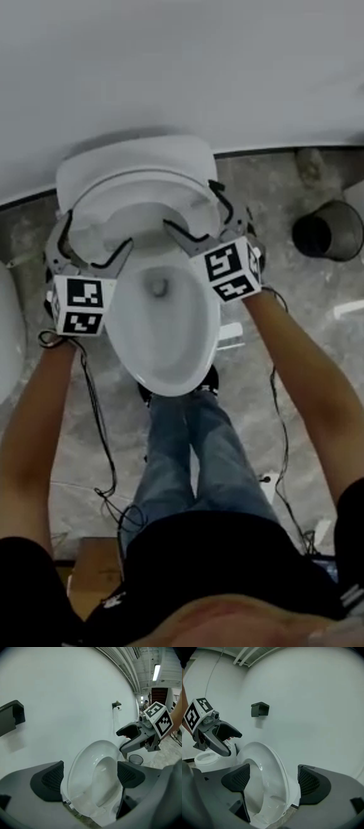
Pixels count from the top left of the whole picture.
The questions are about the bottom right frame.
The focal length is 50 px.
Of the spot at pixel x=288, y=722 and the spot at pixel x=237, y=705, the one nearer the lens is the spot at pixel x=288, y=722.
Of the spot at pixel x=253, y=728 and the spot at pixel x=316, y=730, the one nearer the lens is the spot at pixel x=316, y=730.
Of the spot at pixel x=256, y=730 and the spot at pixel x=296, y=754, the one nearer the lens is the spot at pixel x=296, y=754.
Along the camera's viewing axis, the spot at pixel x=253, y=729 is 651 mm out.
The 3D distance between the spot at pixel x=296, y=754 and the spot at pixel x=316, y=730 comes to 216 mm.
